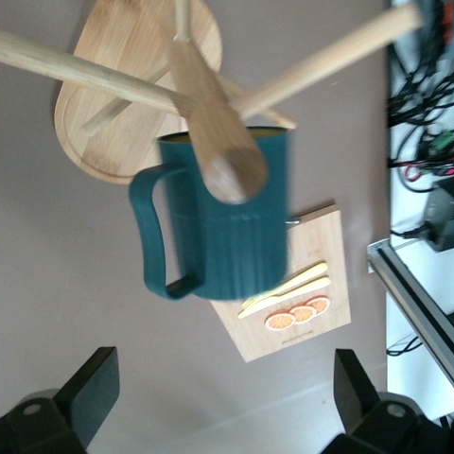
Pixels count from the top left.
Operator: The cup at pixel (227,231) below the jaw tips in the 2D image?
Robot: Nope.
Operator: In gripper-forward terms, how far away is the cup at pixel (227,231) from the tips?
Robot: 1.4 centimetres.
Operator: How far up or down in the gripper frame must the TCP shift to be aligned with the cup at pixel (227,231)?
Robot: 6.1 centimetres up.
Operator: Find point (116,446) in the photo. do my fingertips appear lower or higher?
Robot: Higher.
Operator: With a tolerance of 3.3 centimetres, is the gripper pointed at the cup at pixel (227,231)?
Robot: Nope.
